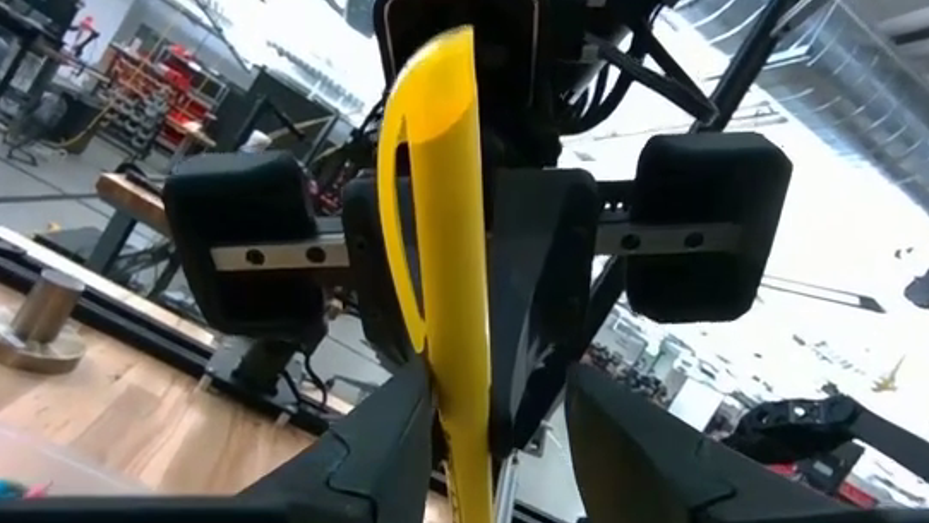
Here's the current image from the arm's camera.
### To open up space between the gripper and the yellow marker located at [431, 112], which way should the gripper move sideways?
right

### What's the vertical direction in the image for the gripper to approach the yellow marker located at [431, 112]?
up

